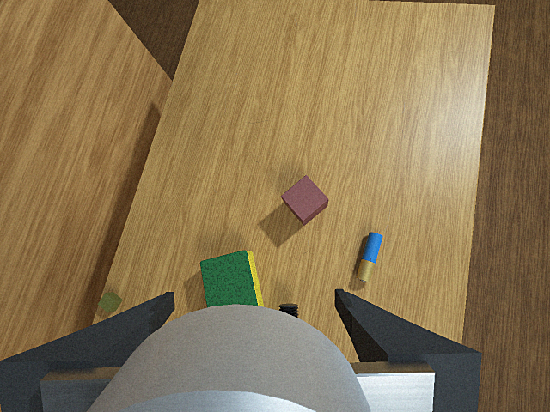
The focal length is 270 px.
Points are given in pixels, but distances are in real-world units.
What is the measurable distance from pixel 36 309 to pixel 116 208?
28.3cm

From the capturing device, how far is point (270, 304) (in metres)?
0.380

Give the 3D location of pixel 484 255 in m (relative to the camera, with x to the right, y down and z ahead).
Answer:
(0.792, 0.187, 1.020)

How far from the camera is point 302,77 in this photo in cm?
44.9

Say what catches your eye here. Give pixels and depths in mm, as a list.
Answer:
- sponge (231, 280): 356 mm
- cube (305, 200): 357 mm
- block (110, 302): 400 mm
- battery (369, 257): 355 mm

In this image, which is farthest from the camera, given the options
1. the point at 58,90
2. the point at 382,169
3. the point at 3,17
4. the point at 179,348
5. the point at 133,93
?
the point at 133,93

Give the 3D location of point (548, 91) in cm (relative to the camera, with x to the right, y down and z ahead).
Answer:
(112.8, -47.3, 111.0)

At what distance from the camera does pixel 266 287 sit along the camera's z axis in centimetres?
38.5

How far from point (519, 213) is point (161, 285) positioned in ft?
4.183

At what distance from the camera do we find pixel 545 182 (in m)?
1.040

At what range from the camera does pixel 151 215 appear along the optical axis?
17.24 inches

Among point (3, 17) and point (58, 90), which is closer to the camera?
point (3, 17)

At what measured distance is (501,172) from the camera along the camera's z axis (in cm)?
107.2

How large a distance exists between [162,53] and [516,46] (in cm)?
169.3

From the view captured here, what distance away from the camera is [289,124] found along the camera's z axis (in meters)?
0.434

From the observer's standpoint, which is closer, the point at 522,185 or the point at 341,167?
the point at 341,167

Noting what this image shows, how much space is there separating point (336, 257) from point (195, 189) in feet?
0.800

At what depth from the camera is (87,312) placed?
718mm
